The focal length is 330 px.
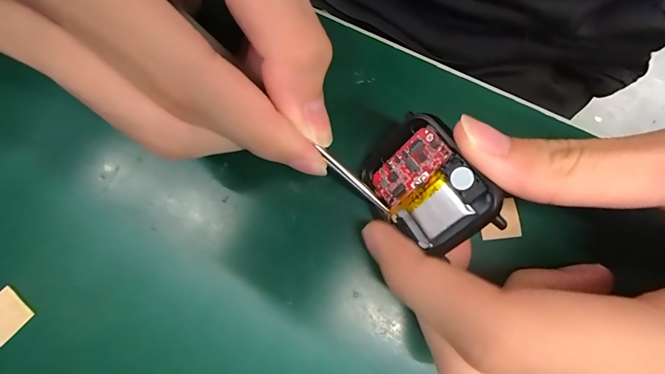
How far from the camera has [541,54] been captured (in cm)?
29.8

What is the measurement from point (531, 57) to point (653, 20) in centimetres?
9.7

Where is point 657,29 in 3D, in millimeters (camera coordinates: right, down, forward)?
(286, -138, 289)

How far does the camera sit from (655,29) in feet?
0.951

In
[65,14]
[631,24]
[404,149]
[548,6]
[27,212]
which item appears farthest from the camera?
[631,24]

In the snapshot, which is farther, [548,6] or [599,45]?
[599,45]

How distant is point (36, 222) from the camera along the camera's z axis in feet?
0.707

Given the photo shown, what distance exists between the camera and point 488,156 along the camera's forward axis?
95mm

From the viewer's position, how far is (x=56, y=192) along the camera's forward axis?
21.7 cm

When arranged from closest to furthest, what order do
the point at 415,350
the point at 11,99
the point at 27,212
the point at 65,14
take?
the point at 65,14, the point at 415,350, the point at 11,99, the point at 27,212

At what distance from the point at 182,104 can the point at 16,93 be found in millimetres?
153

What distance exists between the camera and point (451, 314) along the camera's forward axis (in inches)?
3.06

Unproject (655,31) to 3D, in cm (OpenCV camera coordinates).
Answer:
(28.6, -13.8, 29.1)

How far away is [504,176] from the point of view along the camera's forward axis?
9.4 centimetres

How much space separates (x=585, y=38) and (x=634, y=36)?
5.0 cm

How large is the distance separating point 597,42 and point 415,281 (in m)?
0.326

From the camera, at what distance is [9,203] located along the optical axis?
197mm

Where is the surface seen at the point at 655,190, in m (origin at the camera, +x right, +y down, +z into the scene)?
(0.083, 0.001, 0.084)

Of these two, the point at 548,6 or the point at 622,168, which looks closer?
the point at 622,168

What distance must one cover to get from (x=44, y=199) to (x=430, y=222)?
0.243 metres

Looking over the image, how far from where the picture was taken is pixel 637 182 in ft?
0.279

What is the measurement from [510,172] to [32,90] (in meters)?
0.231

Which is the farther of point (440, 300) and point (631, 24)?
point (631, 24)
